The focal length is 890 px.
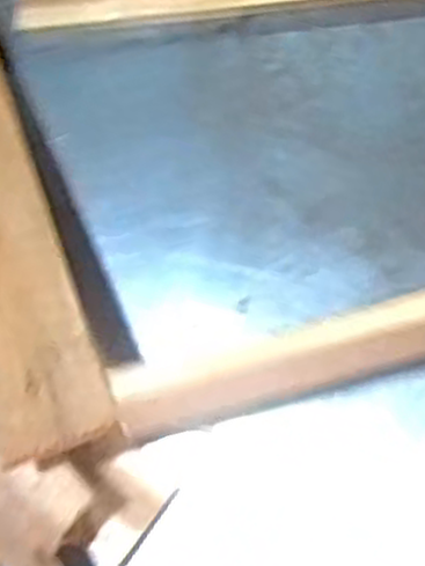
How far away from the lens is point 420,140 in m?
0.570

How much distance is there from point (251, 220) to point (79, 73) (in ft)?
0.509

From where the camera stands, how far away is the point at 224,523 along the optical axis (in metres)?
0.541

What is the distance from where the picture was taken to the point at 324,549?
0.534 m

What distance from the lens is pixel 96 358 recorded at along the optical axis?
18.57 inches

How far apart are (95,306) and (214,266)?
3.07 inches

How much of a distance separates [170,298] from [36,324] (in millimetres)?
108

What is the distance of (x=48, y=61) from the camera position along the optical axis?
0.609 meters

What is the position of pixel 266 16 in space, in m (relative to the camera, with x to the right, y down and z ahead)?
(0.037, -0.179, 0.595)

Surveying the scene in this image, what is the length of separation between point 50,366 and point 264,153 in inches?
8.13

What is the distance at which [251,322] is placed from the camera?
55.4 centimetres

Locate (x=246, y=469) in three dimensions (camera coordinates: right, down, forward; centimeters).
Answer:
(2.1, 11.3, 54.7)

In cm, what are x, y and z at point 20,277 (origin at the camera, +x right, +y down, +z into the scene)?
(-10.2, -0.4, 49.1)

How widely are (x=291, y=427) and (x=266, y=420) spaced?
0.016 metres

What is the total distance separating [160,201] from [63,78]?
0.358 ft

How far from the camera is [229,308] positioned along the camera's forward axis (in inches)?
22.05

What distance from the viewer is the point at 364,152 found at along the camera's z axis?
0.572m

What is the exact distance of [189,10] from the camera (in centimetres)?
59.6
